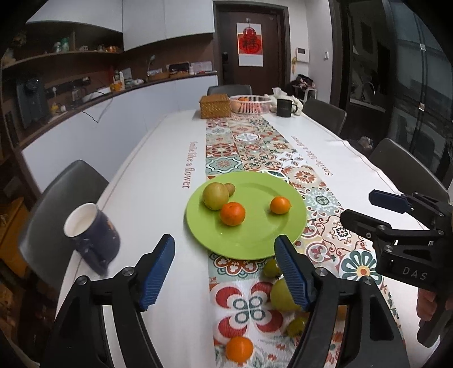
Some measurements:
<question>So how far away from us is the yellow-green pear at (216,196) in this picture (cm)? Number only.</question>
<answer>30</answer>
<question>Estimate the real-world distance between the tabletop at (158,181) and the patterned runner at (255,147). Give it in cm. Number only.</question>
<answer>31</answer>
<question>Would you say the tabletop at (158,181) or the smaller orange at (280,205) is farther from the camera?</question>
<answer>tabletop</answer>
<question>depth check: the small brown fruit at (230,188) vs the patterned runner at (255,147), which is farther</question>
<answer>patterned runner</answer>
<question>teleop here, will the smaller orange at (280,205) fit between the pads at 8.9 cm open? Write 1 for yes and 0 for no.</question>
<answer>1</answer>
